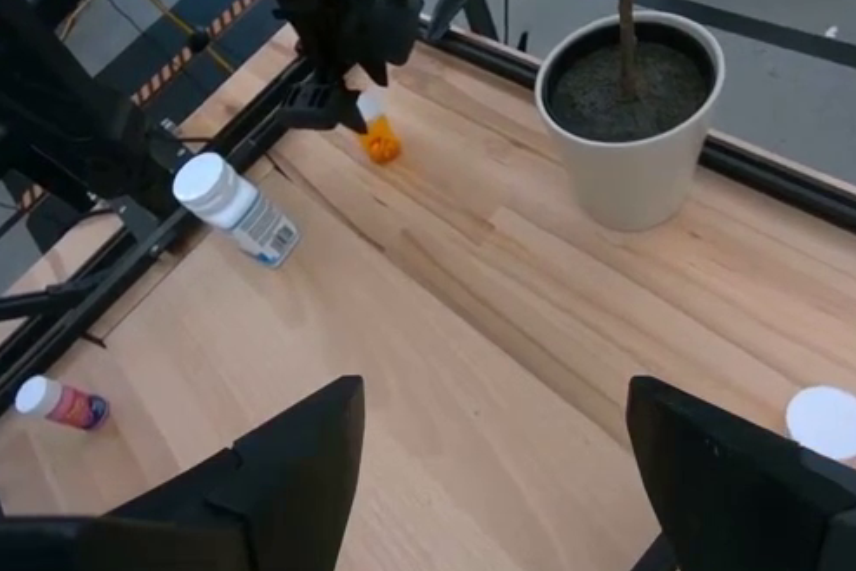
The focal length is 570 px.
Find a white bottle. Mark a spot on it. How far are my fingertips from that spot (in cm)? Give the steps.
Where the fingertips would meet: at (501, 397), depth ≈ 10.9 cm
White bottle: at (219, 195), depth ≈ 36.4 cm
Ahead = object depth - fingertip depth = 36.4 - 10.9 = 25.5 cm
Right of the fingertips ≈ -15.7 cm
Down from the fingertips ≈ -8.7 cm
Distance = sqrt(ahead^2 + right^2 + down^2) = sqrt(25.5^2 + (-15.7)^2 + (-8.7)^2) = 31.2 cm
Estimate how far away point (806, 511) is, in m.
0.06
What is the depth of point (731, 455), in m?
0.07
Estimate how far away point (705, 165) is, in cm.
51.2
